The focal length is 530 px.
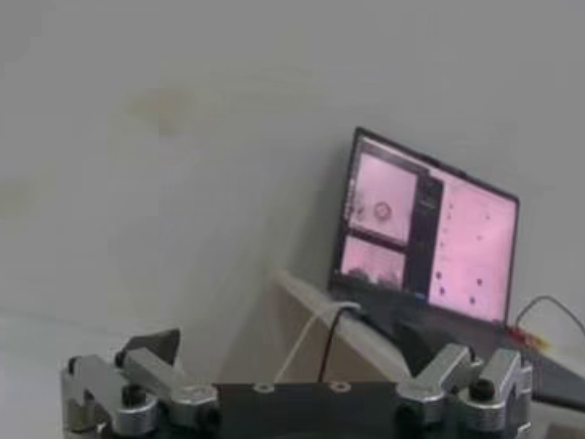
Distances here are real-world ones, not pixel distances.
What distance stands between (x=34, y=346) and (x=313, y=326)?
34.2 cm

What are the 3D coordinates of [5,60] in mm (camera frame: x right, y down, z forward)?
(-360, -200, 637)

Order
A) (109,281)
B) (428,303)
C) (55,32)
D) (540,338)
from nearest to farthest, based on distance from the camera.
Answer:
1. (55,32)
2. (109,281)
3. (428,303)
4. (540,338)

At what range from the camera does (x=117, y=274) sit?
735mm

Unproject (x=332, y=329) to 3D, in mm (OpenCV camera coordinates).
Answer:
(46, 128, 621)

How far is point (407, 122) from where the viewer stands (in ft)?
2.897

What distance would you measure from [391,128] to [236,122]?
0.871ft

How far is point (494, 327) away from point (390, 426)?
0.806 metres

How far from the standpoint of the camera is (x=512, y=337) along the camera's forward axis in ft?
2.950

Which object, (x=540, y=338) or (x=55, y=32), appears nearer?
(x=55, y=32)

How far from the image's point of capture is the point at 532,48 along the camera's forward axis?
955mm

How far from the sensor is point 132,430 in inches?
5.49

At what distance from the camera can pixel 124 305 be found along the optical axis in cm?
74.5

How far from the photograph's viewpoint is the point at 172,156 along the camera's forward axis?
74.2 centimetres

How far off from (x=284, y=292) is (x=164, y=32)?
0.412 meters

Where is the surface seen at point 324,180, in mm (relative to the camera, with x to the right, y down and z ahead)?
(49, -62, 841)

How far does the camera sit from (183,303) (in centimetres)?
78.1

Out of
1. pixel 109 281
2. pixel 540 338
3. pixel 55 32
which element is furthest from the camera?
pixel 540 338

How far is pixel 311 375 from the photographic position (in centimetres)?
62.9

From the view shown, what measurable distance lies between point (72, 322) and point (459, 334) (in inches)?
21.21

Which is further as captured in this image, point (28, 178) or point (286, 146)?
point (286, 146)

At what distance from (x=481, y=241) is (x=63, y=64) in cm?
70.3
